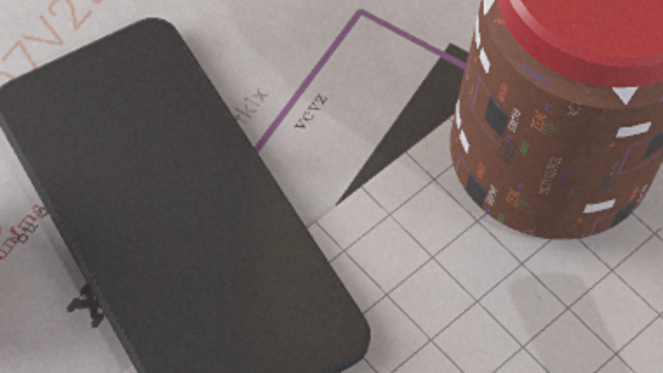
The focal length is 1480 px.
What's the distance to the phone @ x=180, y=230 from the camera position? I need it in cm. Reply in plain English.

It's 50.8 cm away.

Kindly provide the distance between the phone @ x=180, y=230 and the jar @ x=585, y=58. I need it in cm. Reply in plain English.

Close to 15.7 cm.

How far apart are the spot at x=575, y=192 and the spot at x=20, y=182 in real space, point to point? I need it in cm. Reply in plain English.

Around 19.4 cm, point to point.

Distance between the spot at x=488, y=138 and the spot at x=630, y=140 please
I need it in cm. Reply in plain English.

I get 4.8 cm.

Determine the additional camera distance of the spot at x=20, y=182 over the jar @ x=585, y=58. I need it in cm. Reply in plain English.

Something like 10.0 cm.

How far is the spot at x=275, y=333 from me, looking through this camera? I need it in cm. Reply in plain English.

I'd say 49.2 cm.

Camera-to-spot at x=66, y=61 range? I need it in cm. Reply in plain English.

Estimated at 53.8 cm.

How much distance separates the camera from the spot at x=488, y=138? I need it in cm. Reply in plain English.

About 48.6 cm from the camera.

